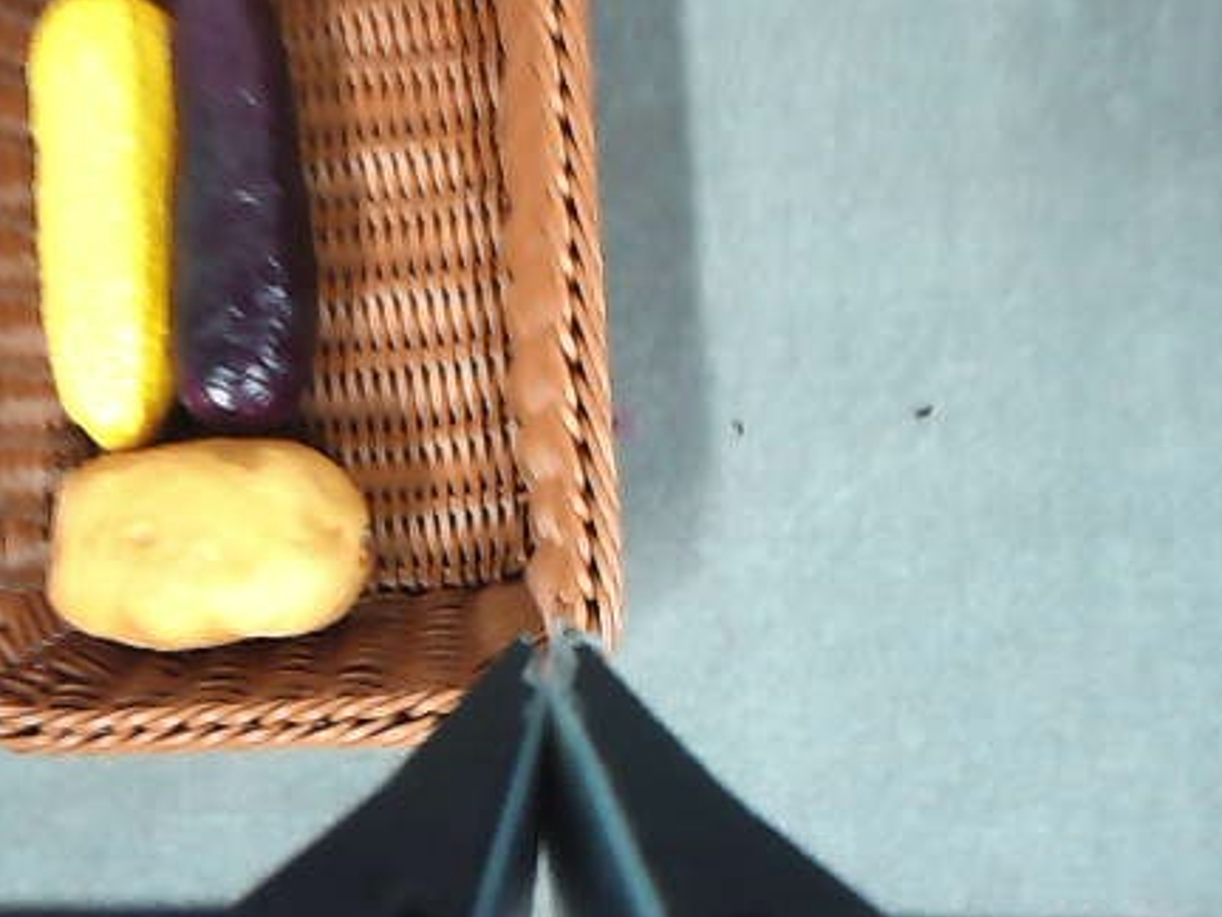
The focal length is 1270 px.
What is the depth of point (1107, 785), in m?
0.35
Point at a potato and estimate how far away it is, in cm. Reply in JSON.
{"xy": [207, 541], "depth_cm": 32.3}
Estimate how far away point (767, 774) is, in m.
0.37
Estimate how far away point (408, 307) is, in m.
0.39
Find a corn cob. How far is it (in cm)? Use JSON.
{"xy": [108, 213], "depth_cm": 34.3}
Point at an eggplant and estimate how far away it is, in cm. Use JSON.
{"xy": [230, 171], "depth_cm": 34.7}
